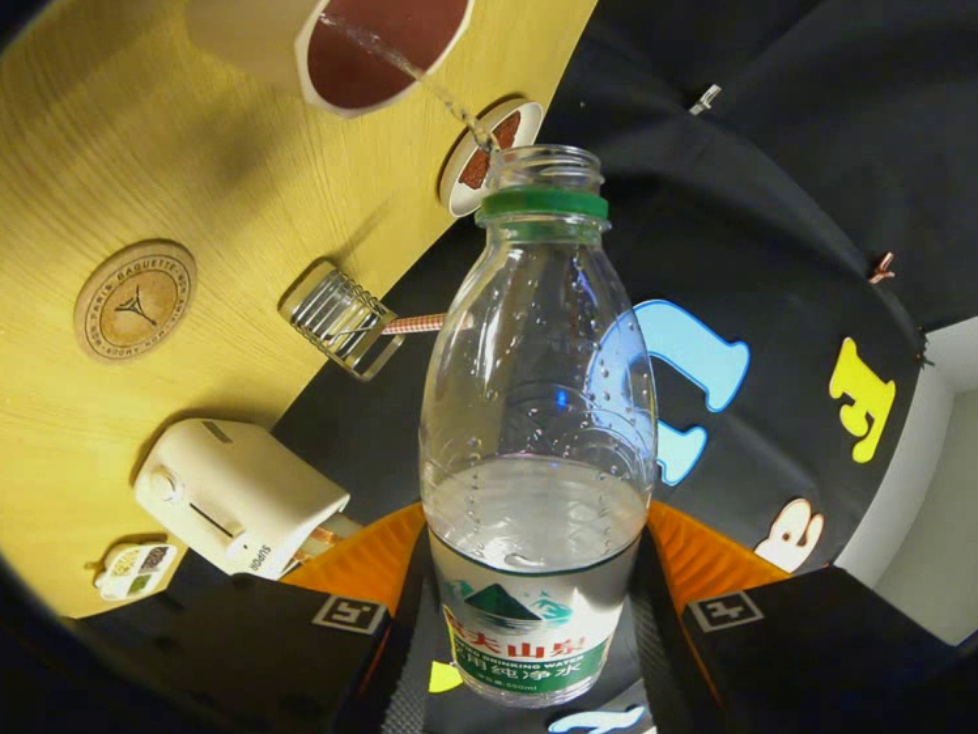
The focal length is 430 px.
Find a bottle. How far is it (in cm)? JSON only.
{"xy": [535, 435], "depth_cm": 9.0}
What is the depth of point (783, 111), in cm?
79.3
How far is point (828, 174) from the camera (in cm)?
87.7
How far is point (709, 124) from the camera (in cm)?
91.3
